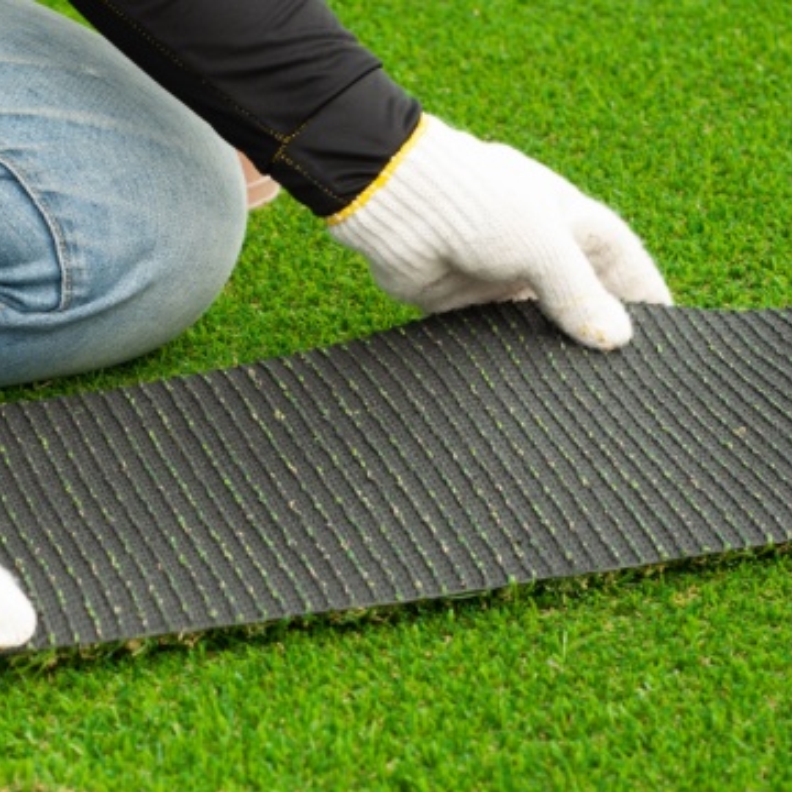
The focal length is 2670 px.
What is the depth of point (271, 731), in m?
1.373
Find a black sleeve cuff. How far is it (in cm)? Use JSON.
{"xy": [346, 144], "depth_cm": 156.2}
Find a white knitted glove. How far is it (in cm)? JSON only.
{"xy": [496, 238], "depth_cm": 158.2}
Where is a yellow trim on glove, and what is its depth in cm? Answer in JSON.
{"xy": [381, 174], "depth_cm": 157.0}
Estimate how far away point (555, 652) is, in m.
1.428
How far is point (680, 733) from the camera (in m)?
1.366
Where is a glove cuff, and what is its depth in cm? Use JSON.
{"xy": [414, 199], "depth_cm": 157.3}
